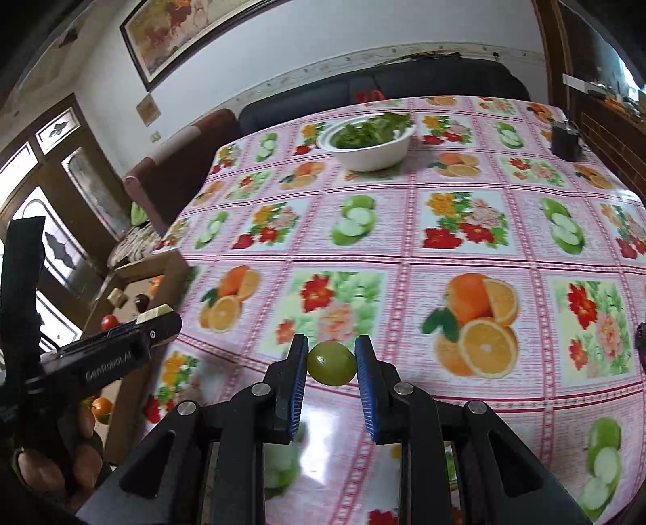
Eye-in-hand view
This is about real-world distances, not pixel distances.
Distance (the point at <385, 454>, the point at <173, 272>)	32.2 centimeters
depth of the point at <184, 100>	146.1 centimeters
nearest to cam (the point at <510, 358>|the point at <207, 383>)	the point at <510, 358>
